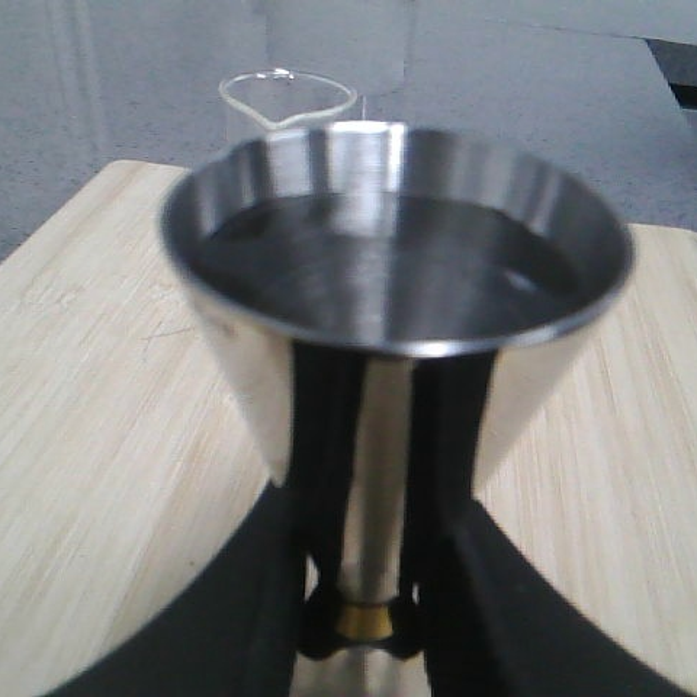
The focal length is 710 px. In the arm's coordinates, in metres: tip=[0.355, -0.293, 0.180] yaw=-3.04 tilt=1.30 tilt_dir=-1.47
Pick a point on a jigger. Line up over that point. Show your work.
Jigger: pixel (395, 282)
Where the gripper would land: (359, 630)
Gap right in the picture ~ 0.003 m
Gap up in the picture ~ 0.017 m
Picture right, in the arm's axes = (cos(yaw), sin(yaw)) = (cos(-3.04), sin(-3.04)) = (-0.995, -0.101)
Picture up, in the arm's axes = (-sin(yaw), cos(yaw)) = (0.101, -0.995)
Move = gap right * picture right + gap up * picture up = 0.003 * (-0.995, -0.101) + 0.017 * (0.101, -0.995) = (-0.001, -0.017) m
Goal = tip + move = (0.355, -0.293) + (-0.001, -0.017) = (0.354, -0.310) m
Length of the move = sqrt((-0.001)**2 + (-0.017)**2) = 0.017 m
Lined up before the move (within 0.02 m)? 0.017 < 0.02, so yes
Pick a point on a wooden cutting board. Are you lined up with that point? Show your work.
Wooden cutting board: pixel (83, 468)
Where the gripper would land: (359, 630)
Gap right in the picture ~ -0.073 m
Gap up in the picture ~ 0.056 m
Picture right, in the arm's axes = (cos(yaw), sin(yaw)) = (cos(-3.04), sin(-3.04)) = (-0.995, -0.101)
Picture up, in the arm's axes = (-sin(yaw), cos(yaw)) = (0.101, -0.995)
Move = gap right * picture right + gap up * picture up = -0.073 * (-0.995, -0.101) + 0.056 * (0.101, -0.995) = (0.078, -0.048) m
Goal = tip + move = (0.355, -0.293) + (0.078, -0.048) = (0.433, -0.341) m
Length of the move = sqrt(0.078**2 + (-0.048)**2) = 0.092 m
Lined up (within 0.02 m)? 0.092 >= 0.02, so no
